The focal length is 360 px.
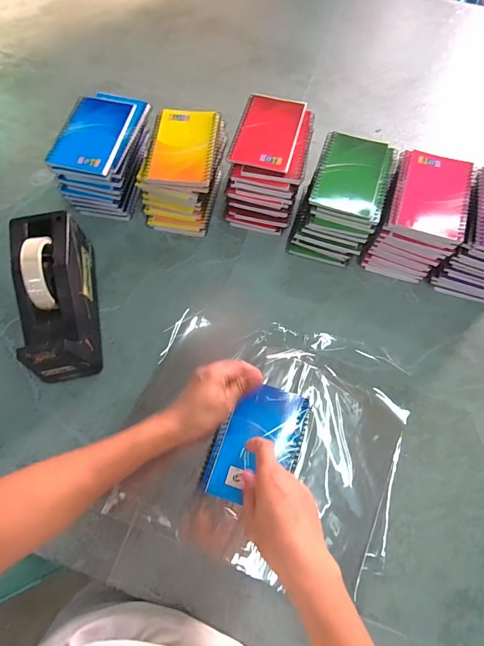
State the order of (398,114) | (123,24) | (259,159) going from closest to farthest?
(259,159)
(398,114)
(123,24)

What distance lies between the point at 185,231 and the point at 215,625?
508mm

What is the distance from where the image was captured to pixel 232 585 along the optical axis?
1.325 ft

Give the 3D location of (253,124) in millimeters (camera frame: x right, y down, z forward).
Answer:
(17, -285, 511)

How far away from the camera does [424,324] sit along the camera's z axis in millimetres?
510

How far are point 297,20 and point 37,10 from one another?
1.893 feet

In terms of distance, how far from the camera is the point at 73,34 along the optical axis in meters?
0.761

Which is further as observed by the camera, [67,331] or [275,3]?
[275,3]

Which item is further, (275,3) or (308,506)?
(275,3)

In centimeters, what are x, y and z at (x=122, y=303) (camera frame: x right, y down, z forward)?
(-17.4, -2.9, 51.7)

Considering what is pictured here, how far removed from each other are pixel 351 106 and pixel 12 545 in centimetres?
81.9

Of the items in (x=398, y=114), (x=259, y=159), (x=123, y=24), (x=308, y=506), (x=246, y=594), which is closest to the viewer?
(x=308, y=506)

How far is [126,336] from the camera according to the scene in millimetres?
498

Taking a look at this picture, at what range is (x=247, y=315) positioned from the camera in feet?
1.659

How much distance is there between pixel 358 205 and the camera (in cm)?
46.3

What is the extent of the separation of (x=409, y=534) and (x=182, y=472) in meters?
0.279

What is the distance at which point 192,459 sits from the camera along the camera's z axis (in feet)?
1.473

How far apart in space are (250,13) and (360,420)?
37.20 inches

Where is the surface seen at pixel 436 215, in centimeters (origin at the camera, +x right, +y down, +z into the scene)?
(24.5, -13.5, 44.9)

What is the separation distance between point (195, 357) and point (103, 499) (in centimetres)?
20.3

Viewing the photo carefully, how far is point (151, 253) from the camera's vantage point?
21.76 inches

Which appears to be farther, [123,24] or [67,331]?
[123,24]

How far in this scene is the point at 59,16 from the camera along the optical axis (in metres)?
0.781
